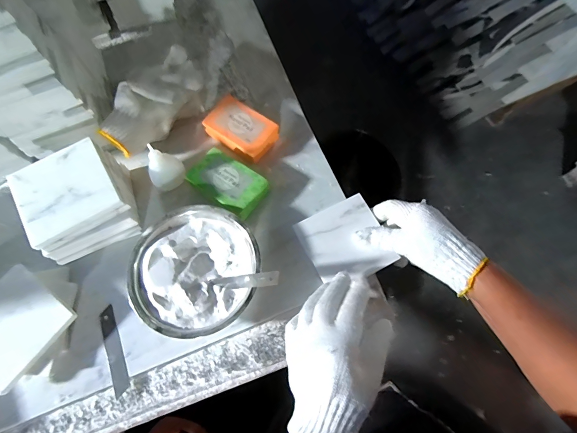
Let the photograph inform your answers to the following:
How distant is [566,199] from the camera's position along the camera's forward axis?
140.6 centimetres

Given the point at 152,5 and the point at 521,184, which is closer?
the point at 152,5

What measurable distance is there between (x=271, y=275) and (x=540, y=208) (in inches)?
58.37

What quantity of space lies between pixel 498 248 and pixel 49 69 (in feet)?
4.752

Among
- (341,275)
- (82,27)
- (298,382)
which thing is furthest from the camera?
(82,27)

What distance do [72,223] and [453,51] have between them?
136.0 centimetres

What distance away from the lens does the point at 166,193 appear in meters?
0.462

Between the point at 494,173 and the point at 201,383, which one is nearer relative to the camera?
the point at 201,383

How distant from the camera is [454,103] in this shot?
50.25 inches

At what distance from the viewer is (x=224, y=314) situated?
371 millimetres

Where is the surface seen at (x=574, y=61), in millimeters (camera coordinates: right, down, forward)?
(1041, -565, 1205)

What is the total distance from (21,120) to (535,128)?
181.4 cm

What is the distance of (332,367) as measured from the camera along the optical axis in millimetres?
298

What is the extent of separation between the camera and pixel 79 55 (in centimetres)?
44.2

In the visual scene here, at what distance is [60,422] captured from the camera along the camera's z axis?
37.0 cm

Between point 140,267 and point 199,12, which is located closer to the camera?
point 140,267

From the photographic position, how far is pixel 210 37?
0.552m

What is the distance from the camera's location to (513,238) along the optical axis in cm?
128.1

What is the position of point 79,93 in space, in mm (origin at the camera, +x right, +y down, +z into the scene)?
(-250, -147, 396)

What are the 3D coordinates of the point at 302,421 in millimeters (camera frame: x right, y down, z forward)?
(13, 189, 305)

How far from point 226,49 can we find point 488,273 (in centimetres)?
50.3

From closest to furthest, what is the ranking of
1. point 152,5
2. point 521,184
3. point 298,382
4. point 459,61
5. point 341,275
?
point 298,382
point 341,275
point 152,5
point 459,61
point 521,184

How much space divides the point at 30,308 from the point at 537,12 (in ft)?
4.992
